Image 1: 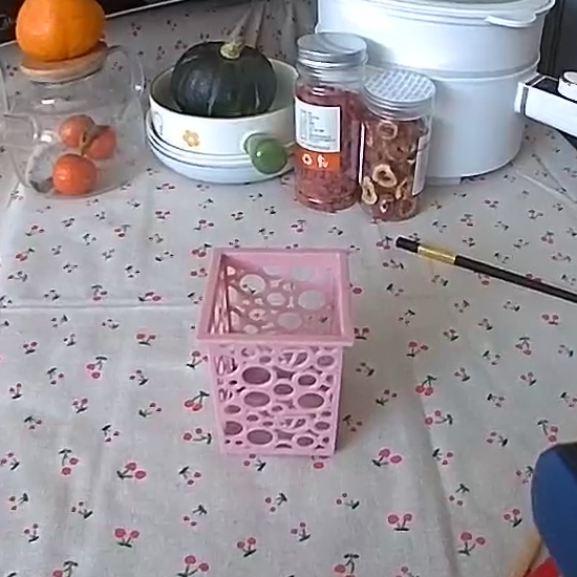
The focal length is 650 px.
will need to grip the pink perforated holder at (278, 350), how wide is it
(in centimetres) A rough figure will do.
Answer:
7cm, roughly.
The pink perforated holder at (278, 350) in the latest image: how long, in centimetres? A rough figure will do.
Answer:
12cm or so.
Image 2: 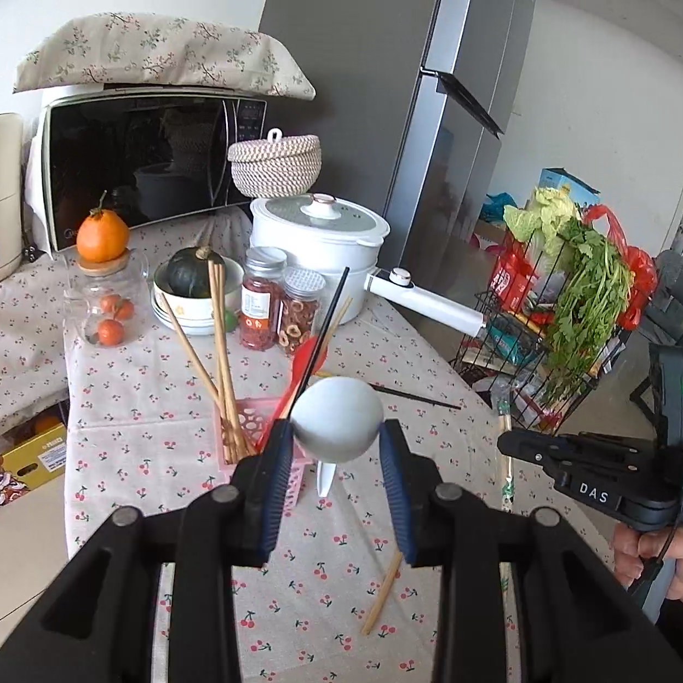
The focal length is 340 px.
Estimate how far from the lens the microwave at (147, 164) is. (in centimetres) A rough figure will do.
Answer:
Estimated at 46cm.
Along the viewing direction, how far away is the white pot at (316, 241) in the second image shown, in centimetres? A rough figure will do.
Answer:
Looks like 46cm.
